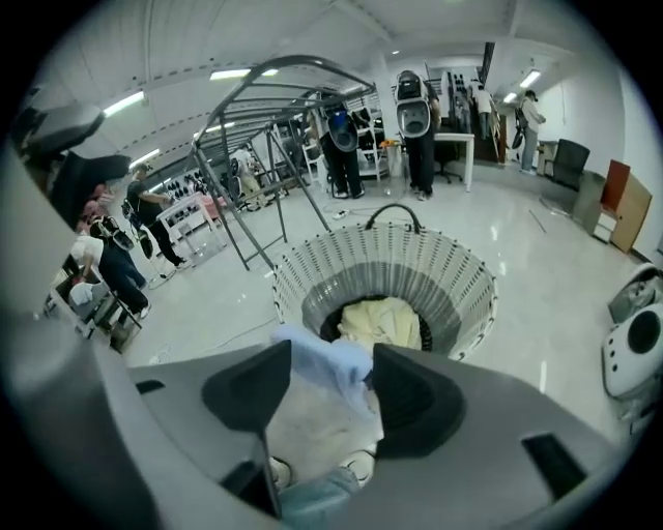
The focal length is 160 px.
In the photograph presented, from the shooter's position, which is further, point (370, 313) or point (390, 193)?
point (390, 193)

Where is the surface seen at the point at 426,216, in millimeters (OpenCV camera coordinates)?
(833, -460, 1257)

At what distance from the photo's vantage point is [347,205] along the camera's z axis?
1904 mm

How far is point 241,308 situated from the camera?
2.854 ft

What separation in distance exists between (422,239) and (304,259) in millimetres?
311

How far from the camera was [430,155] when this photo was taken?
4.191 ft

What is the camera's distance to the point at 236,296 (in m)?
0.979

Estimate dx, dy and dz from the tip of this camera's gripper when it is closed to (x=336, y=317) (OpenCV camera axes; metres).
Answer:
(0.014, 0.128, 0.445)

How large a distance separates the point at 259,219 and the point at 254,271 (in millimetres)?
1717

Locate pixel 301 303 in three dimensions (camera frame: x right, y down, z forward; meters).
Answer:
(-0.092, 0.104, 0.434)

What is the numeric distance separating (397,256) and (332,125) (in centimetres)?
189.8

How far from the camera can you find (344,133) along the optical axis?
4.878 ft

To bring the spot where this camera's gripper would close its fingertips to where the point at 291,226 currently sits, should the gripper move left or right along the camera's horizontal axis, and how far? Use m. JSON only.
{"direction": "left", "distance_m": 0.495}

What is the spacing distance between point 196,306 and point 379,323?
1.369 meters

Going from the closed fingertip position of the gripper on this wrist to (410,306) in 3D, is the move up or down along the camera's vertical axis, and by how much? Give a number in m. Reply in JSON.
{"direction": "down", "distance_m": 0.073}

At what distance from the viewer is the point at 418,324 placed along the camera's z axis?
0.404m

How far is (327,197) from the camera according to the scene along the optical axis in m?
2.497

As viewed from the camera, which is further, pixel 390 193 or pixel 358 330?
pixel 390 193

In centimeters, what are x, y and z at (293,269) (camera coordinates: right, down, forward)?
(-10.8, 0.6, 40.6)

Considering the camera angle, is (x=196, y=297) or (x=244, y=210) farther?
(x=244, y=210)

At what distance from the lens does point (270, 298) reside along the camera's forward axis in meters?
0.888

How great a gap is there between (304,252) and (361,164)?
7.828 ft

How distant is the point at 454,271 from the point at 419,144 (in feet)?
5.755

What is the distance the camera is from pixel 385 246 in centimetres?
42.5

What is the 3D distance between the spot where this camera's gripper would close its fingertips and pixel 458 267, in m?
0.333

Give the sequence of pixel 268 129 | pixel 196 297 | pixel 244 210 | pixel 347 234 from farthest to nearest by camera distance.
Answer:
pixel 244 210, pixel 196 297, pixel 268 129, pixel 347 234

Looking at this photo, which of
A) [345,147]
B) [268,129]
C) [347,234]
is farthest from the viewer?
[345,147]
